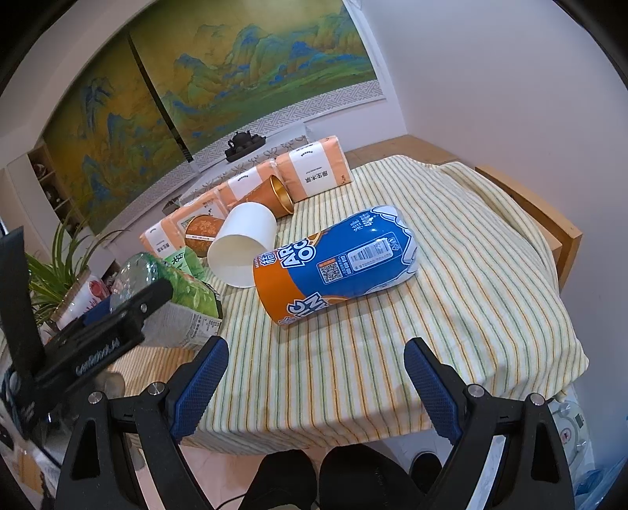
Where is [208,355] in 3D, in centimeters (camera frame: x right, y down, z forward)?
(-4.5, 3.5, 9.1)

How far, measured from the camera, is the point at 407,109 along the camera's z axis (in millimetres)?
1291

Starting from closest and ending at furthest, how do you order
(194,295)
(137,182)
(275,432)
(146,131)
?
1. (275,432)
2. (194,295)
3. (146,131)
4. (137,182)

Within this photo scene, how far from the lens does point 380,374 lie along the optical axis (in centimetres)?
15.4

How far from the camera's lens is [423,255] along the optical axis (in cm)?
21.5

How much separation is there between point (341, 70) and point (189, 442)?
188.5 cm

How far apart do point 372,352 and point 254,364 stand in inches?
4.04

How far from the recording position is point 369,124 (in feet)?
4.843

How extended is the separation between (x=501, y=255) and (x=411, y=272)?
0.097m

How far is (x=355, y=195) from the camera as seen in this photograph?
1.181 ft

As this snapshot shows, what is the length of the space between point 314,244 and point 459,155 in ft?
4.138

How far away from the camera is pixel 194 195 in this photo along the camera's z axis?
3.424ft

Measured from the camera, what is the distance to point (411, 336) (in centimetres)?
16.6

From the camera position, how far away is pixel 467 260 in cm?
18.9

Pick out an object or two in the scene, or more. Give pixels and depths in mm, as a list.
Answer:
- striped cloth (451, 275): 185 mm
- green label (188, 292): 199 mm

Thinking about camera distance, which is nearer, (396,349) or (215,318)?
(396,349)

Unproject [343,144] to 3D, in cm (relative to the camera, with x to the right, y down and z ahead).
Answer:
(20.2, -92.2, 157.0)

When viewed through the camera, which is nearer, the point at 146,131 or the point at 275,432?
the point at 275,432
